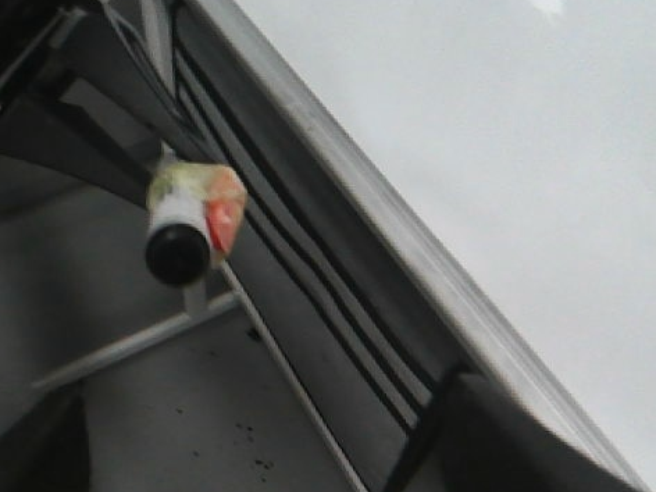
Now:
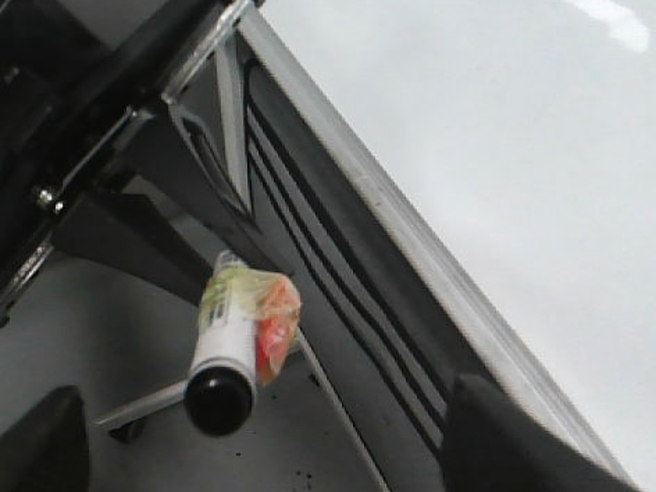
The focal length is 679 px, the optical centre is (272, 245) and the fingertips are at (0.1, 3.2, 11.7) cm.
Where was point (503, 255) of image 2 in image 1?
[430, 171]
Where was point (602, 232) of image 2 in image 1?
[520, 147]
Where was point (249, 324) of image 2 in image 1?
[199, 202]
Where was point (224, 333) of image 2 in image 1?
[177, 203]
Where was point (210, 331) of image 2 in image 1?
[163, 203]
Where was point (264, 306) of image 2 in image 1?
[211, 191]
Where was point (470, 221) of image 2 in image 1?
[398, 141]
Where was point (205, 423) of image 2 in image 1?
[167, 273]
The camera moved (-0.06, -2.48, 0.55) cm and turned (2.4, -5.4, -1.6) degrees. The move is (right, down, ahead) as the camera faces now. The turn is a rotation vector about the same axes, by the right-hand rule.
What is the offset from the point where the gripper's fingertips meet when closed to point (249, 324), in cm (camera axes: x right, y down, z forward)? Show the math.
Same point in image 1: (199, 202)
Lens distortion: small
Without the rotation = (199, 202) rotated by (-2.4, 5.4, 1.6) degrees = (264, 230)
Shift in y = 230 - 324 = -94 px
Pixels from centre = 230 - 245 = -15 px
Depth = (focal length * move down - pixels from centre * move ahead) / shift = (679 * (-2.48) - (-15) * 0.55) / (-94) = (-1683.92 - (-8.25)) / (-94) = -1675.67 / (-94) = 17.8 cm
Right of the camera = (x - centre x) * depth / focal length = (249 - 272) * 17.8 / 679 = -0.6 cm
Down from the camera = (y - centre y) * depth / focal length = (324 - 245) * 17.8 / 679 = 2.1 cm
Offset = (right, down, depth) - fingertips = (-0.6, 2.1, 17.8) - (0.1, 3.2, 11.7) = (-0.7, -1.1, 6.1) cm
Between the fingers? no
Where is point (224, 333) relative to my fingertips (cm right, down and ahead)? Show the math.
Same point in image 1: (177, 203)
Lens distortion: small
Without the rotation = (177, 203) rotated by (-2.4, 5.4, 1.6) degrees = (242, 230)
Shift in y = 230 - 333 = -103 px
Pixels from centre = 230 - 245 = -15 px
Depth = (focal length * move down - pixels from centre * move ahead) / shift = (679 * (-2.48) - (-15) * 0.55) / (-103) = (-1683.92 - (-8.25)) / (-103) = -1675.67 / (-103) = 16.3 cm
Right of the camera = (x - centre x) * depth / focal length = (224 - 272) * 16.3 / 679 = -1.2 cm
Down from the camera = (y - centre y) * depth / focal length = (333 - 245) * 16.3 / 679 = 2.1 cm
Offset = (right, down, depth) - fingertips = (-1.2, 2.1, 16.3) - (0.1, 3.2, 11.7) = (-1.3, -1.1, 4.6) cm
Between the fingers? no
